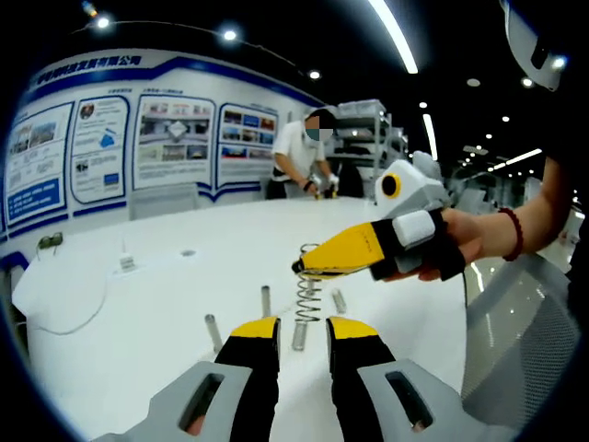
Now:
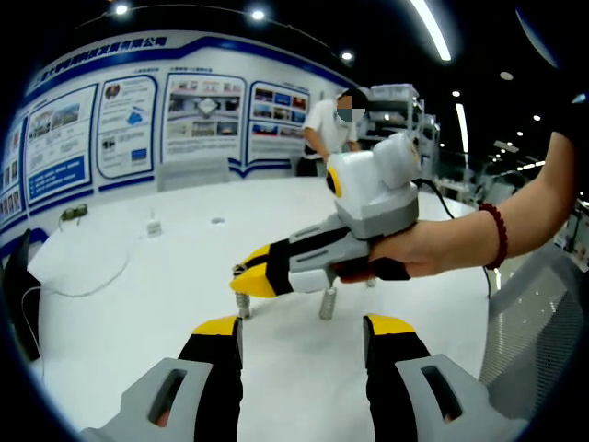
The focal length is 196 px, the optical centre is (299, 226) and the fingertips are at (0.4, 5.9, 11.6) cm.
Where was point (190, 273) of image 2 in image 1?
[165, 310]
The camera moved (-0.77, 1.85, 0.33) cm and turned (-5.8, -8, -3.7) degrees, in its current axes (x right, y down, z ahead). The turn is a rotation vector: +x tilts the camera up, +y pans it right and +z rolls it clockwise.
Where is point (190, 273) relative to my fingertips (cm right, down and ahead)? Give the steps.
In image 1: (165, 310)
Lens distortion: too large to triangulate
Estimated depth ~ 26.8 cm
Right of the camera ~ -17.2 cm
Down from the camera ~ 7.6 cm
From the fingertips = (right, down, depth) - fingertips = (-17.2, 7.6, 26.8) - (0.4, 5.9, 11.6) = (-17.6, 1.7, 15.2) cm
Between the fingers? no
